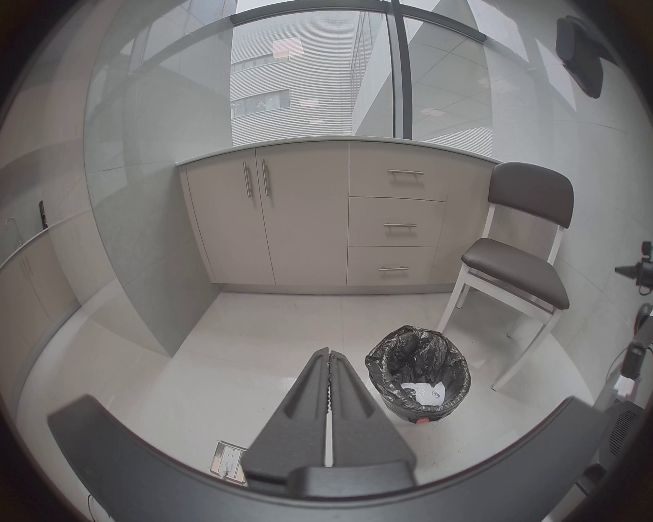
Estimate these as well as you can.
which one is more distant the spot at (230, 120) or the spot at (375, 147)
spot at (230, 120)
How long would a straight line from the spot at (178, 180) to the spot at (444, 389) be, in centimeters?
129.2
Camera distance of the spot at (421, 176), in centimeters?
63.0
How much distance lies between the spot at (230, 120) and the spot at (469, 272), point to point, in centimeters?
164.5
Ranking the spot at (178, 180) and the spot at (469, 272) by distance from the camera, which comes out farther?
spot at (178, 180)
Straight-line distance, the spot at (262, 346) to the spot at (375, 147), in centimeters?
94.3
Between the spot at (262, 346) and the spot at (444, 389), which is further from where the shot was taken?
spot at (262, 346)
